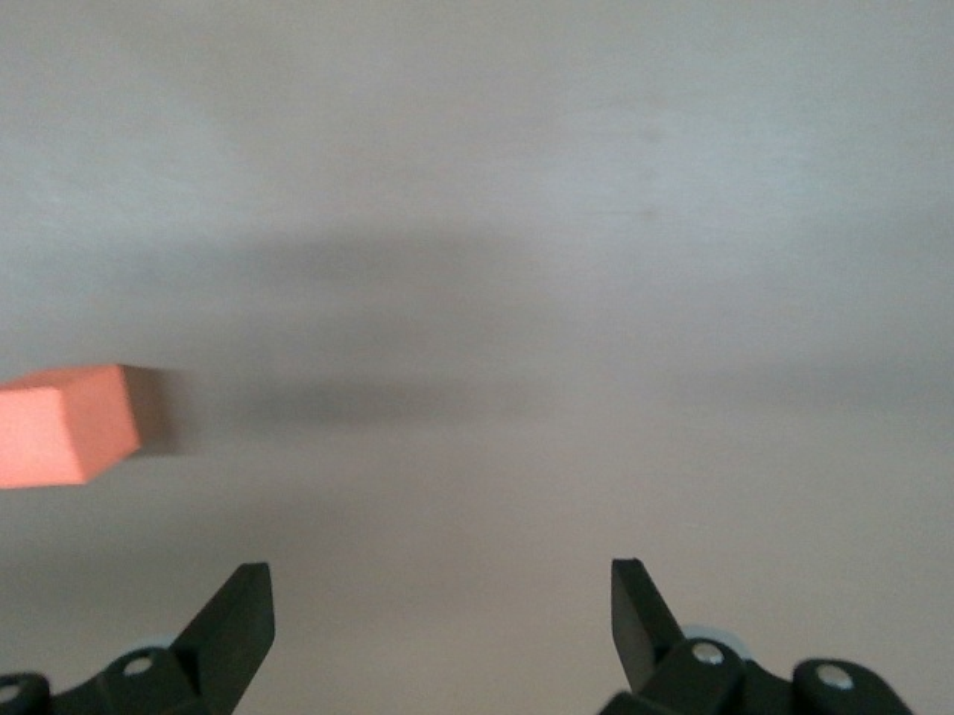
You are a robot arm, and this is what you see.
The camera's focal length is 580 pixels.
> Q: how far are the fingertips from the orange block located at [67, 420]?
The gap is 27.7 cm.
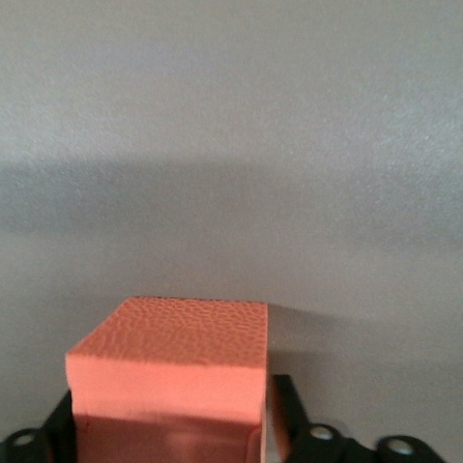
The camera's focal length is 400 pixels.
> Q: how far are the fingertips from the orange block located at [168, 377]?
The gap is 4.9 cm.
